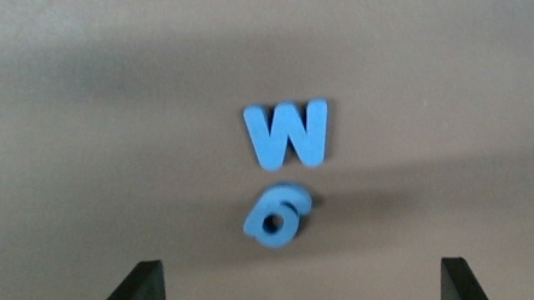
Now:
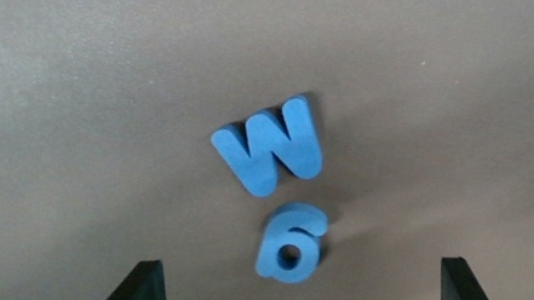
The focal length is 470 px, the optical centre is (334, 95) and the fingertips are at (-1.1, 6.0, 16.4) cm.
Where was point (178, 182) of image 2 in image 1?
[203, 137]
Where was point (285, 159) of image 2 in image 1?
[296, 145]
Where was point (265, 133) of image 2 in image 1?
[288, 121]
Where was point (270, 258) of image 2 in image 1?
[256, 221]
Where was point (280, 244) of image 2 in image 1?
[269, 212]
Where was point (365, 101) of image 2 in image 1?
[373, 120]
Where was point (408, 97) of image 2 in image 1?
[410, 127]
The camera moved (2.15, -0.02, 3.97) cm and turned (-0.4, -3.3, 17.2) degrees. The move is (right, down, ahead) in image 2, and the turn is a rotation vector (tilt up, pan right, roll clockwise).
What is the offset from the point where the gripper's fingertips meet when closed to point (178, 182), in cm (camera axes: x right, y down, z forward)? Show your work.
Match in image 1: (203, 137)
Lens distortion: small
Without the rotation = (203, 137) rotated by (0.4, 3.3, -17.2) degrees = (249, 166)
Shift in x = 249 - 178 = 71 px
Pixels from centre = 249 - 334 = -85 px
Depth = (focal length * move right - pixels from centre * move ahead) / shift = (470 * 2.15 - (-85) * 3.97) / 71 = (1010.5 - (-337.45)) / 71 = 1347.95 / 71 = 19.0 cm
Right of the camera = (x - centre x) * depth / focal length = (178 - 334) * 19.0 / 470 = -6.3 cm
Down from the camera = (y - centre y) * depth / focal length = (182 - 95) * 19.0 / 470 = 3.5 cm
From the fingertips = (right, down, depth) - fingertips = (-6.3, 3.5, 19.0) - (-1.1, 6.0, 16.4) = (-5.2, -2.5, 2.6) cm
Between the fingers? no
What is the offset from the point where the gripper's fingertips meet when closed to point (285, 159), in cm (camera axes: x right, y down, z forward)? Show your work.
Match in image 1: (296, 145)
Lens distortion: small
Without the rotation = (296, 145) rotated by (0.4, 3.3, -17.2) degrees = (339, 147)
Shift in x = 339 - 285 = 54 px
Pixels from centre = 339 - 334 = 5 px
Depth = (focal length * move right - pixels from centre * move ahead) / shift = (470 * 2.15 - 5 * 3.97) / 54 = (1010.5 - 19.85) / 54 = 990.65 / 54 = 18.3 cm
Right of the camera = (x - centre x) * depth / focal length = (285 - 334) * 18.3 / 470 = -1.9 cm
Down from the camera = (y - centre y) * depth / focal length = (159 - 95) * 18.3 / 470 = 2.5 cm
From the fingertips = (right, down, depth) - fingertips = (-1.9, 2.5, 18.3) - (-1.1, 6.0, 16.4) = (-0.8, -3.5, 1.9) cm
Between the fingers? no
